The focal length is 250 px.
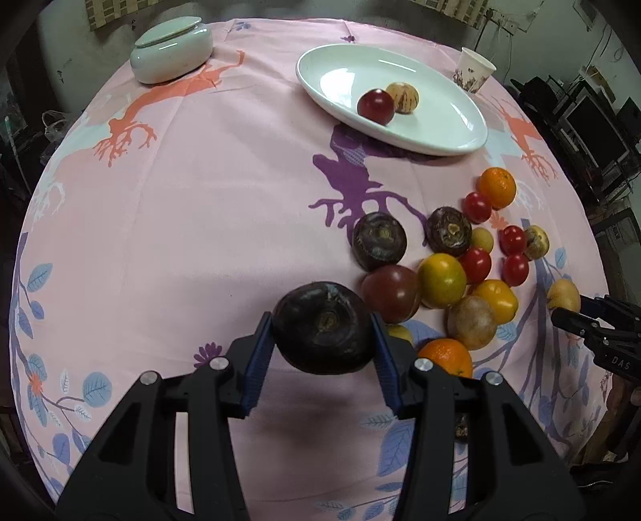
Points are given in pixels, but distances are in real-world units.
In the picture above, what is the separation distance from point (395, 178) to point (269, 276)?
141 mm

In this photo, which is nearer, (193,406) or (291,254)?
(193,406)

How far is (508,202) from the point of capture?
0.208 m

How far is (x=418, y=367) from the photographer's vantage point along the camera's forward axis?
71 millimetres

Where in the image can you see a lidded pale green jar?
[172,48]

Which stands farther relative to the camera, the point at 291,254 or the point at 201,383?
the point at 291,254

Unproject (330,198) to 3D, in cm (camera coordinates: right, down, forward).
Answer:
(0.8, -4.6, 19.7)

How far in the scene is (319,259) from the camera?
0.176m

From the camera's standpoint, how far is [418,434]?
4.8 cm

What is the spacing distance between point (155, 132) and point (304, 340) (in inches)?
10.39

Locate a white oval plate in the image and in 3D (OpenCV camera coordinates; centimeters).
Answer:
(433, 128), at (13.9, -15.6, 25.3)

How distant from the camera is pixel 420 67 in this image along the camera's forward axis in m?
0.292

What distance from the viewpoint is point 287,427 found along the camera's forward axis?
129mm

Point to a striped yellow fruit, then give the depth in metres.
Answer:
(402, 97), 0.228 metres

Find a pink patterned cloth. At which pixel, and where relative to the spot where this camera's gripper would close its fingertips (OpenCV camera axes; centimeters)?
(200,200), offset (-9.8, -7.9, 4.9)

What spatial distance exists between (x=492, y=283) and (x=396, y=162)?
0.468 ft

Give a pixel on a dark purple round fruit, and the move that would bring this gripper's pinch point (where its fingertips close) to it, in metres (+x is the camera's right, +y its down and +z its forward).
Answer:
[324, 327], offset (0.002, -0.004, -0.030)

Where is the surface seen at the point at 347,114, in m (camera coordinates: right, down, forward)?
(0.024, -0.126, 0.194)

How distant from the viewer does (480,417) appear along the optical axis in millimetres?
51

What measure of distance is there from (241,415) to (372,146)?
23.9 centimetres

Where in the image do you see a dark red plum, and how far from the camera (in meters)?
(375, 106), 0.207 meters

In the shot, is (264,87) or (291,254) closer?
(291,254)

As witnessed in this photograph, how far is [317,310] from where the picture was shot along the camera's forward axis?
0.341ft
